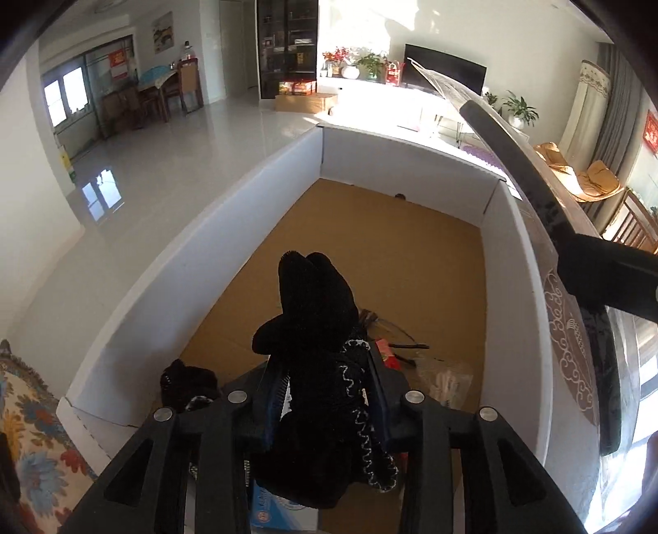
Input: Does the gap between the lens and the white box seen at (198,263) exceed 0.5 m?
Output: No.
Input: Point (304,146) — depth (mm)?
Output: Roughly 329 mm.
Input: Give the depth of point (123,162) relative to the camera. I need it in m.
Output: Roughly 2.072 m.
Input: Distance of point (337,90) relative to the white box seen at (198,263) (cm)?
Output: Roughly 306.4 cm.
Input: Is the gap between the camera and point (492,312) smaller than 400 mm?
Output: Yes.
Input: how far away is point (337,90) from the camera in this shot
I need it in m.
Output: Roughly 2.288 m.
